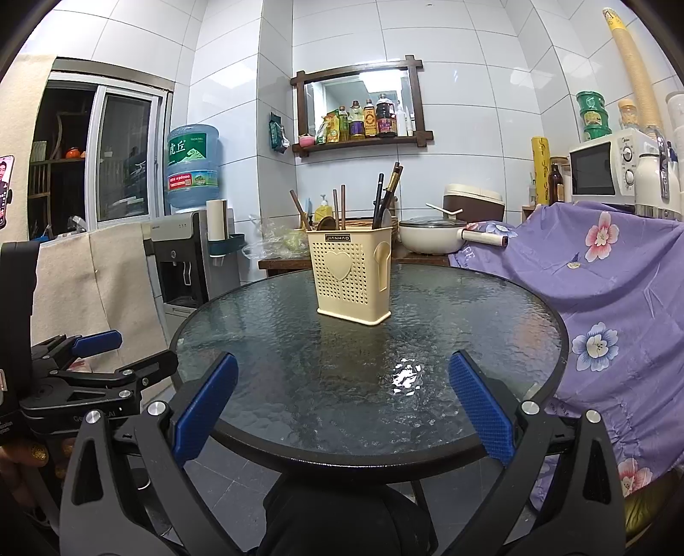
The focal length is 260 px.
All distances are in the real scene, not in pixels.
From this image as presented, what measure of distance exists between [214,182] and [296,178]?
538 millimetres

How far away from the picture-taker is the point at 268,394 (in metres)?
0.270

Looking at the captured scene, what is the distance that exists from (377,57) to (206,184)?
1206 millimetres

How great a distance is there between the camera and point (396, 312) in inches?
18.94

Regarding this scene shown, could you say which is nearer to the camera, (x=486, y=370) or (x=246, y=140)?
(x=486, y=370)

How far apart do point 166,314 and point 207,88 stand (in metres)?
1.242

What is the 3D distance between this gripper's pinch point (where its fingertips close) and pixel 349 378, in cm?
18.6

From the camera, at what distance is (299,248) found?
1144 mm

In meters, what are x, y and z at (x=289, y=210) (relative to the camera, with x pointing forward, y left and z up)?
(1.405, 0.289, 0.362)

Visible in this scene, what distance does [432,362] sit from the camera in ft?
1.015

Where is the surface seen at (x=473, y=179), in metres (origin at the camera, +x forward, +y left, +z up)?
(1.209, -0.702, 0.512)

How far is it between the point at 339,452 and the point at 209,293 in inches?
40.36

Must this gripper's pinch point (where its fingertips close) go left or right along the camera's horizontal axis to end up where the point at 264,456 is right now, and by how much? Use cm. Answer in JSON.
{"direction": "left", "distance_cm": 6.8}

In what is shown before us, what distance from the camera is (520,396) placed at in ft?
0.696

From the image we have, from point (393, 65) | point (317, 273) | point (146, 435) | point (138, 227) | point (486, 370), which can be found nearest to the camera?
point (146, 435)

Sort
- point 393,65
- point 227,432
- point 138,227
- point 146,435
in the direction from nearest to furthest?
point 146,435, point 227,432, point 138,227, point 393,65

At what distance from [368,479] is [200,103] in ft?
5.473

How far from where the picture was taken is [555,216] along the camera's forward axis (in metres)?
0.784

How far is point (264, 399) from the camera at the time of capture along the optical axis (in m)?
0.261

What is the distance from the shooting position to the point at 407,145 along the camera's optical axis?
4.132 ft

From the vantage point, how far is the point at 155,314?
1046 millimetres

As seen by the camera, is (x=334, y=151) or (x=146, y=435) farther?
(x=334, y=151)

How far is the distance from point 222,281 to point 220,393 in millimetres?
1143

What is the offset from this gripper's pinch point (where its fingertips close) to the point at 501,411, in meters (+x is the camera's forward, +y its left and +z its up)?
(-0.062, -0.052, -0.009)

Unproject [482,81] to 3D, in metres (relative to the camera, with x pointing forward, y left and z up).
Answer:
(1.022, -0.795, 1.102)

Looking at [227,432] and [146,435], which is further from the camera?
[227,432]

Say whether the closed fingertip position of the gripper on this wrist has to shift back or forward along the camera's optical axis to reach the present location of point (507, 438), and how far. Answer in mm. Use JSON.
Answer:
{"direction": "back", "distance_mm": 71}
